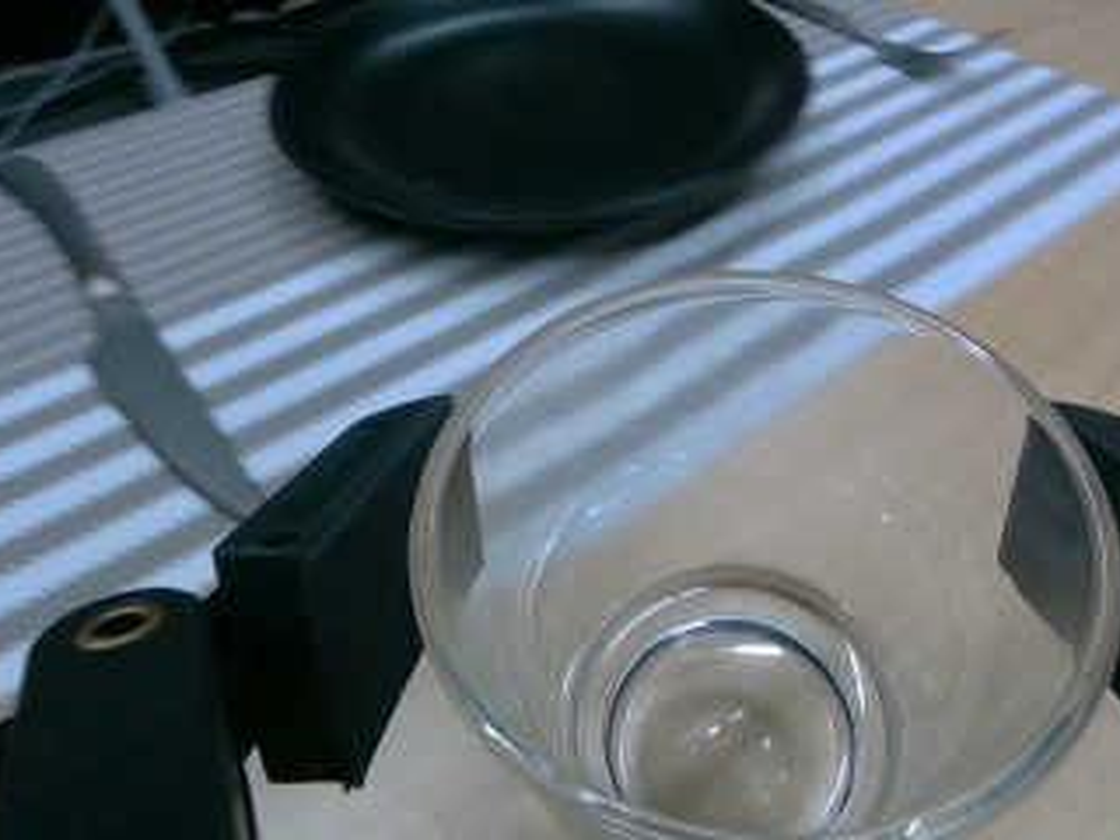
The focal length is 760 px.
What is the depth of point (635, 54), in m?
0.34
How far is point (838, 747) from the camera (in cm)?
12.2
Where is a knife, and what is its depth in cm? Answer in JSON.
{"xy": [131, 358], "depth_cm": 23.2}
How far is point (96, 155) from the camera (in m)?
0.31
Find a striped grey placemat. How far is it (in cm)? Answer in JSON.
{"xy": [1013, 159], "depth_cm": 30.8}
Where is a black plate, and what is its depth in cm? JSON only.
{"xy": [544, 96], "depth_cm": 32.7}
